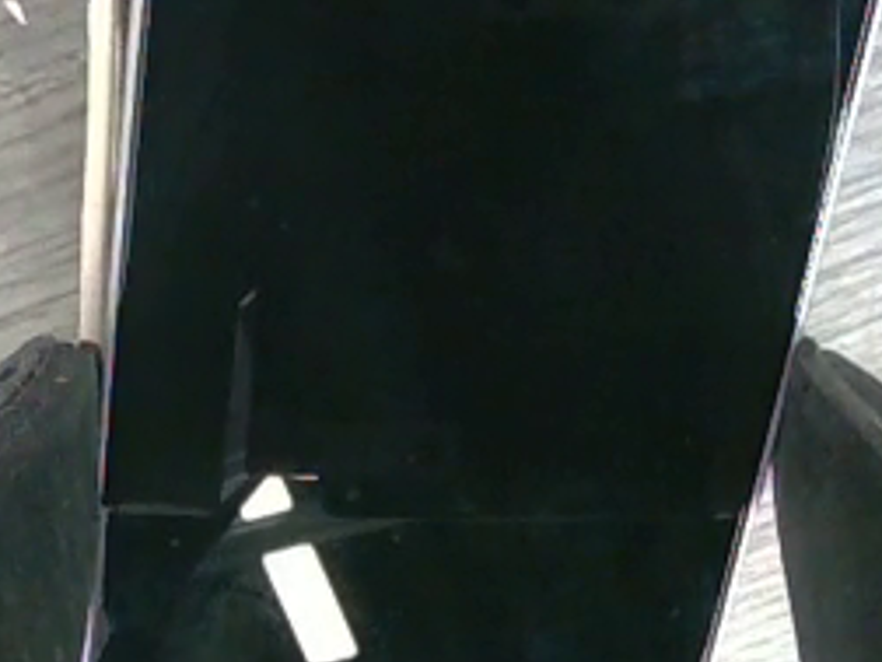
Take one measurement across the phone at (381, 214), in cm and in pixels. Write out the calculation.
Actual size ≈ 7.1 cm
Edge pixels: (125, 174), (806, 281)
Apparent size = √((806 - 125)² + (281 - 174)²) = 689 px
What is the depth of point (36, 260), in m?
0.160
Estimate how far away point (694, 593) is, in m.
0.153
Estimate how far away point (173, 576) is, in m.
0.150
